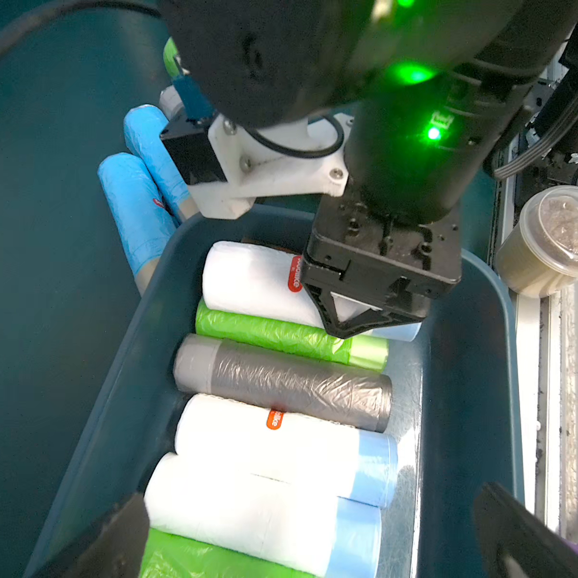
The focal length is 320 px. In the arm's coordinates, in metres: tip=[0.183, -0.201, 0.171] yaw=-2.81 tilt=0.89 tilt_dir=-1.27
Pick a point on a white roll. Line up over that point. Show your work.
White roll: pixel (332, 458)
Spot straight below the gripper: (299, 477)
Gap right in the image ≈ 0.022 m
Gap up in the image ≈ 0.011 m
Image right, in the arm's axes = (cos(yaw), sin(yaw)) = (cos(-2.81), sin(-2.81)) = (-0.946, -0.326)
Image up, in the arm's axes = (-sin(yaw), cos(yaw)) = (0.326, -0.946)
Move = gap right × image right + gap up × image up = 0.022 × (-0.946, -0.326) + 0.011 × (0.326, -0.946) = (-0.017, -0.018) m
Goal = tip + move = (0.183, -0.201) + (-0.017, -0.018) = (0.166, -0.219) m
Length of the move = √((-0.017)² + (-0.018)²) = 0.025 m
Lined up before the move (within 0.02 m)? 0.025 ≥ 0.02, so no
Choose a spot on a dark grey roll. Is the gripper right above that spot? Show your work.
Dark grey roll: pixel (232, 370)
Spot straight below the gripper: (299, 477)
Gap right in the image ≈ -0.047 m
Gap up in the image ≈ 0.065 m
Image right, in the arm's axes = (cos(yaw), sin(yaw)) = (cos(-2.81), sin(-2.81)) = (-0.946, -0.326)
Image up, in the arm's axes = (-sin(yaw), cos(yaw)) = (0.326, -0.946)
Move = gap right × image right + gap up × image up = -0.047 × (-0.946, -0.326) + 0.065 × (0.326, -0.946) = (0.066, -0.046) m
Goal = tip + move = (0.183, -0.201) + (0.066, -0.046) = (0.249, -0.247) m
Length of the move = √(0.066² + (-0.046)²) = 0.080 m
Lined up (within 0.02 m)? 0.080 ≥ 0.02, so no
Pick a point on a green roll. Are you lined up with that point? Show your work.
Green roll: pixel (290, 338)
Spot straight below the gripper: (299, 477)
Gap right in the image ≈ -0.007 m
Gap up in the image ≈ 0.088 m
Image right, in the arm's axes = (cos(yaw), sin(yaw)) = (cos(-2.81), sin(-2.81)) = (-0.946, -0.326)
Image up, in the arm's axes = (-sin(yaw), cos(yaw)) = (0.326, -0.946)
Move = gap right × image right + gap up × image up = -0.007 × (-0.946, -0.326) + 0.088 × (0.326, -0.946) = (0.035, -0.081) m
Goal = tip + move = (0.183, -0.201) + (0.035, -0.081) = (0.218, -0.282) m
Length of the move = √(0.035² + (-0.081)²) = 0.088 m
Lined up (within 0.02 m)? 0.088 ≥ 0.02, so no
